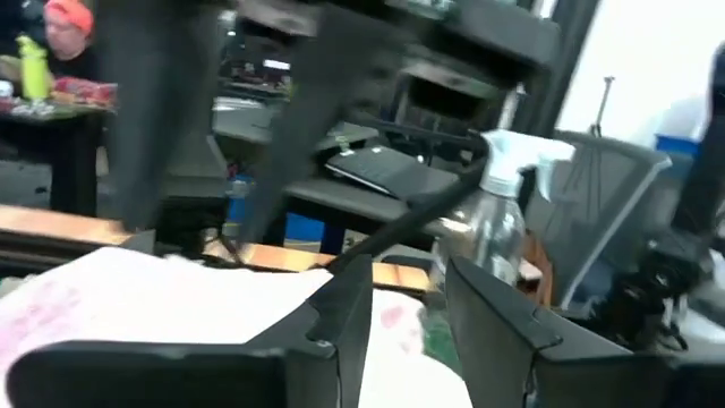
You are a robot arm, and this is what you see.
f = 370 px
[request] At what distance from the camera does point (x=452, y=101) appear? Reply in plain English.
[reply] Around 14.7 centimetres.
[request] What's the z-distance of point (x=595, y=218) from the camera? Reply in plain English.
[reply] Close to 92.7 centimetres.
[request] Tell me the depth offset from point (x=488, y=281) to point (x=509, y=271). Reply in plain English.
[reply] Depth difference is 29.8 centimetres.
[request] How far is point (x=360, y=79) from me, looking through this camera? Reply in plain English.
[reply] Roughly 11.2 centimetres.
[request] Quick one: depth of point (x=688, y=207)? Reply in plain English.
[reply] It's 49.0 centimetres away.
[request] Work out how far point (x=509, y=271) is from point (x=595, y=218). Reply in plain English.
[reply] The distance is about 69.9 centimetres.
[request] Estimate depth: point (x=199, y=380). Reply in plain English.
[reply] Looks like 3.6 centimetres.
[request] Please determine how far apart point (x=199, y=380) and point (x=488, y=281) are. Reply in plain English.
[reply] 6.6 centimetres
